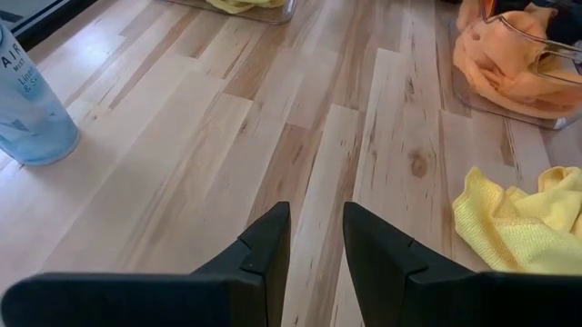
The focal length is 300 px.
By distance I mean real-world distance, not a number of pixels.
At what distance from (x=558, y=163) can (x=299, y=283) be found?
0.342m

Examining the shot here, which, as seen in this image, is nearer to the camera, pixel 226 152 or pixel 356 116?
pixel 226 152

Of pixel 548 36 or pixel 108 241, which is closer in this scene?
pixel 108 241

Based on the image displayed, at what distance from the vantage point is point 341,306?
231 mm

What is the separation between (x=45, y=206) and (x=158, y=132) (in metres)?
0.114

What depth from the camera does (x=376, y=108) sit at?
1.188ft

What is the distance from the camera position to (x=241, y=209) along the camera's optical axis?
267 mm

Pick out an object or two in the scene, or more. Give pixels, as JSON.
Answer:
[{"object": "clear water bottle", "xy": [26, 108]}]

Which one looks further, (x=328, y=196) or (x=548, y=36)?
(x=548, y=36)

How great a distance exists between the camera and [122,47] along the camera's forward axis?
371 millimetres

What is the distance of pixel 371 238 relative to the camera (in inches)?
2.97

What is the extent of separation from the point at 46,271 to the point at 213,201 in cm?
13.2

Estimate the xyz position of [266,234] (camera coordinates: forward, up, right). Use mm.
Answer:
(77, -18, -7)

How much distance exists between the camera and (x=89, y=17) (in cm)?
39.7

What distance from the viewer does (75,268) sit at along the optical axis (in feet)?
0.735

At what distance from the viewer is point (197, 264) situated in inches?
9.29

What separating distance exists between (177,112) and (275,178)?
13.4 cm

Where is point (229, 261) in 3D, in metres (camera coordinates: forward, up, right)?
(0.064, -0.021, -0.014)
